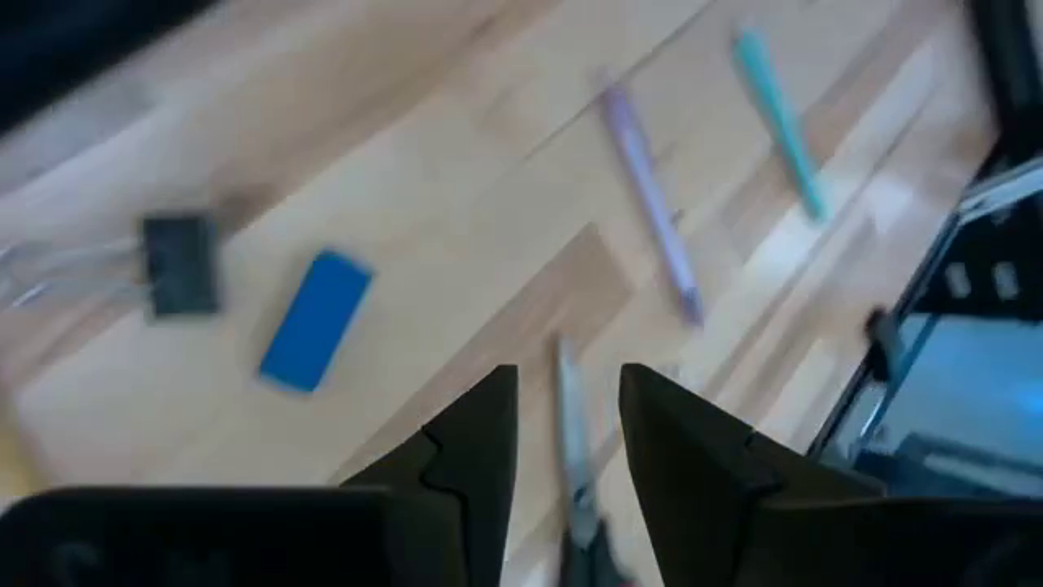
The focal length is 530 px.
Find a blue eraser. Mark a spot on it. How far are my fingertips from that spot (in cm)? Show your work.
Where the fingertips would meet: pixel (574, 390), depth ≈ 11.0 cm
Blue eraser: pixel (318, 318), depth ≈ 19.1 cm
Ahead = object depth - fingertip depth = 19.1 - 11.0 = 8.1 cm
Right of the fingertips ≈ -8.5 cm
Down from the fingertips ≈ -1.2 cm
Distance = √(ahead² + right² + down²) = √(8.1² + (-8.5)² + (-1.2)²) = 11.8 cm
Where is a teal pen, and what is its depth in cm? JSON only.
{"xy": [778, 101], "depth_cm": 32.8}
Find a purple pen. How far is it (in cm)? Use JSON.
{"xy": [651, 203], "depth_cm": 27.8}
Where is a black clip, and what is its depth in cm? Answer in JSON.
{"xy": [181, 264], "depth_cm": 16.8}
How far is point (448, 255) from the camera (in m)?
0.221
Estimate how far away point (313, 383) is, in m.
0.193
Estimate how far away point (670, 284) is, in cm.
28.9
